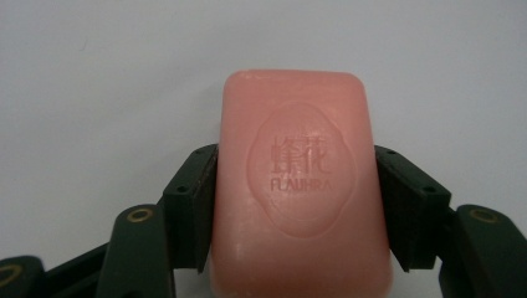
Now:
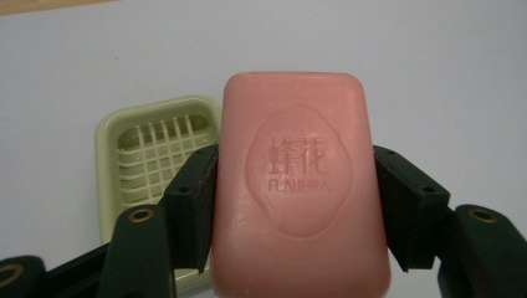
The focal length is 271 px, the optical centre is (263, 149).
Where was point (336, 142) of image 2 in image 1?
moved
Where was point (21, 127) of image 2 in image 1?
out of view
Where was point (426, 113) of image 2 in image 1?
[252, 50]
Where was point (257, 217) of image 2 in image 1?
moved
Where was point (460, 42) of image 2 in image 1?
out of view
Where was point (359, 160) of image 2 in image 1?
moved
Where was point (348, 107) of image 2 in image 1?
moved
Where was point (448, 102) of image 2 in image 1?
[296, 21]
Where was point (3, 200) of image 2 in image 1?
out of view
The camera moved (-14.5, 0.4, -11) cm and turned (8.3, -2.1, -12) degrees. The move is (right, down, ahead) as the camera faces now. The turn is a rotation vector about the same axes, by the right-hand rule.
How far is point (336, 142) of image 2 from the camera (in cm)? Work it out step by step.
Match in image 1: it moved, so can't triangulate
Depth ~ 8.2 cm
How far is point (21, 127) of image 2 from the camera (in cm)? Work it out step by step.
Match in image 1: out of view, so can't triangulate
Depth ~ 20.6 cm
